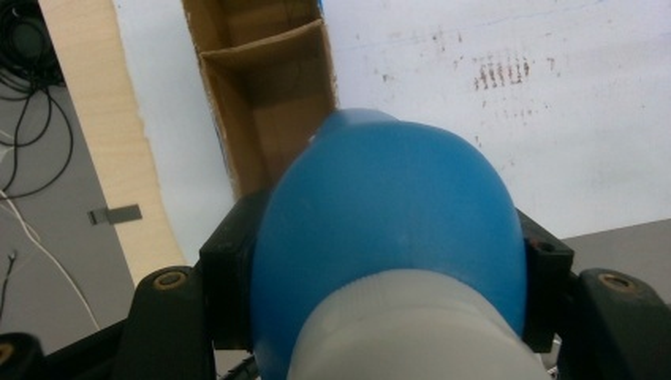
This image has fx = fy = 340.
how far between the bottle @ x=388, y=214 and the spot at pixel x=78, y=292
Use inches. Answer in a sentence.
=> The straight-line distance between the bottle @ x=388, y=214 and the spot at pixel x=78, y=292 is 57.2 inches.
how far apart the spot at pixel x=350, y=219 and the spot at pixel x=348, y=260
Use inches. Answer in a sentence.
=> The actual distance between the spot at pixel x=350, y=219 and the spot at pixel x=348, y=260 is close to 0.3 inches.
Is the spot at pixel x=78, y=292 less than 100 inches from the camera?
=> yep
